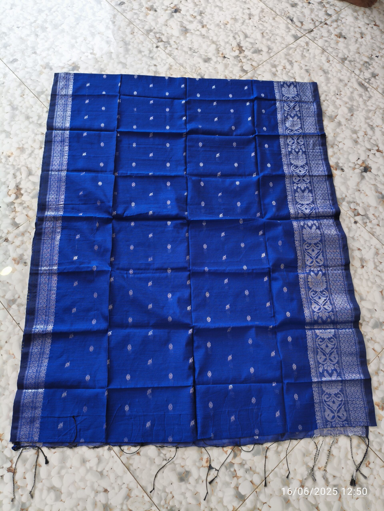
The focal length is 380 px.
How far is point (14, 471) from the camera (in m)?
1.133
